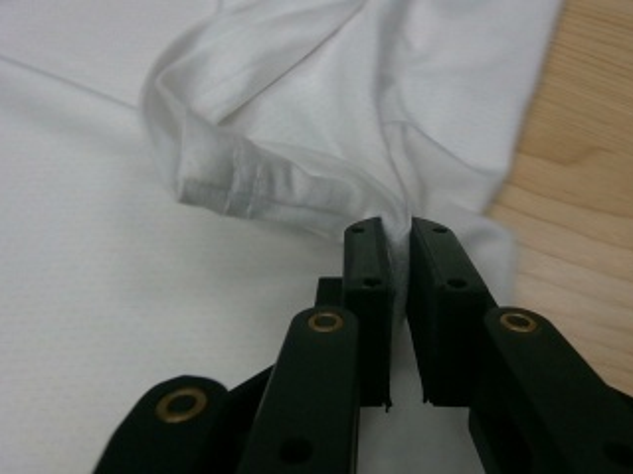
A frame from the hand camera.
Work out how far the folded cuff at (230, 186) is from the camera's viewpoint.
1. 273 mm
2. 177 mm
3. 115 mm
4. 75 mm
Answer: 3. 115 mm
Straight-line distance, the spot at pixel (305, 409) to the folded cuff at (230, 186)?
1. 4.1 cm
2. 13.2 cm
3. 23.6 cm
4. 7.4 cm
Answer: 4. 7.4 cm
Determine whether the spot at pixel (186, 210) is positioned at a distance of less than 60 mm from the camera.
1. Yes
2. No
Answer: 2. No
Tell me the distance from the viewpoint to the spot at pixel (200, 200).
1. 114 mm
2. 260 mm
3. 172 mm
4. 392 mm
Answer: 1. 114 mm
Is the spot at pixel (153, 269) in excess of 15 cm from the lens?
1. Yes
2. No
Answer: 2. No
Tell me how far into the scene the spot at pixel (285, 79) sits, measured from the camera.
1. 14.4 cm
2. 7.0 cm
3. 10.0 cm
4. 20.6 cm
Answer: 1. 14.4 cm
